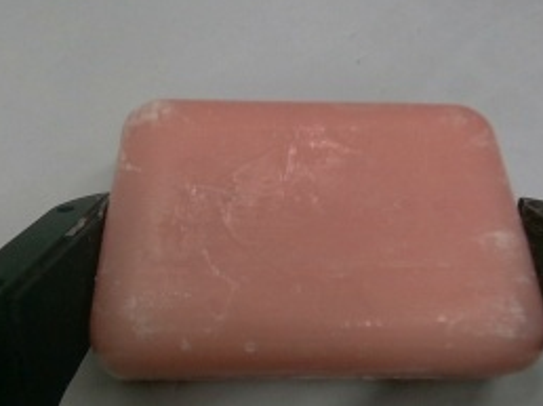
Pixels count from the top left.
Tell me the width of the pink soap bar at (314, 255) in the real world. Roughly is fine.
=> ~5 centimeters.
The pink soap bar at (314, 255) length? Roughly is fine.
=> ~7 centimeters.
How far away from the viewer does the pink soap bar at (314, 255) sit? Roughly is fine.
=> ~7 centimeters.
